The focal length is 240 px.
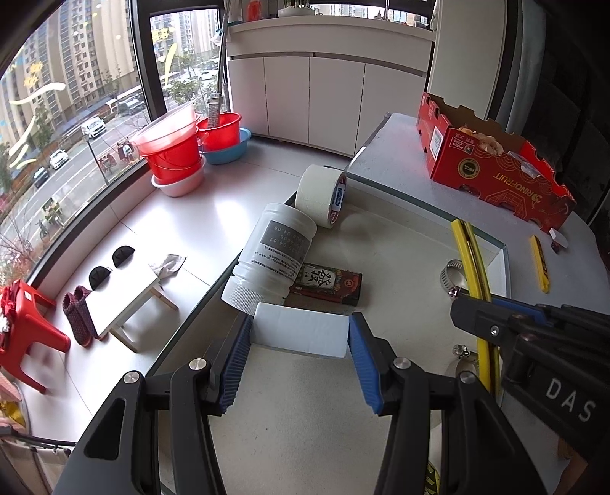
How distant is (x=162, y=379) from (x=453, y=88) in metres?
1.059

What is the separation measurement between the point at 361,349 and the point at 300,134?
1390mm

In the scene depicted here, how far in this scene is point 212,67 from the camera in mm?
1030

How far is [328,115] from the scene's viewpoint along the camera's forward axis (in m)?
1.063

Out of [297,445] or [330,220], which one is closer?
[297,445]

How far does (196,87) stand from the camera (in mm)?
1078

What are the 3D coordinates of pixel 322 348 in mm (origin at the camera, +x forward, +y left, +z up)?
(107, -11, -43)

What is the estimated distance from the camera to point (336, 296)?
0.158m

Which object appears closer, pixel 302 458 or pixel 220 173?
pixel 302 458

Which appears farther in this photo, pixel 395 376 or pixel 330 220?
pixel 330 220

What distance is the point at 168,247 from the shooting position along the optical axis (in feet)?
2.967

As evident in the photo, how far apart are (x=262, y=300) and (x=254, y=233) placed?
1.63 inches

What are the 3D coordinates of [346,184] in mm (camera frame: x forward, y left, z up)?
(215, -46, 73)

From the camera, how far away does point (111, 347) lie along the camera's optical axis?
0.623 meters

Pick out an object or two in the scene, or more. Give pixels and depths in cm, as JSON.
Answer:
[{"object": "flat white rectangular block", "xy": [301, 334], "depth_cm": 11.1}, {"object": "grey printed label", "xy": [272, 257], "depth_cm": 13.3}, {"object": "white Chinese character", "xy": [328, 282], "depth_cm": 16.4}]

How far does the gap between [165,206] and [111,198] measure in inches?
13.15

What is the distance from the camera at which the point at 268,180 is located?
1158 mm

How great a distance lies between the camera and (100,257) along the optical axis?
875 mm
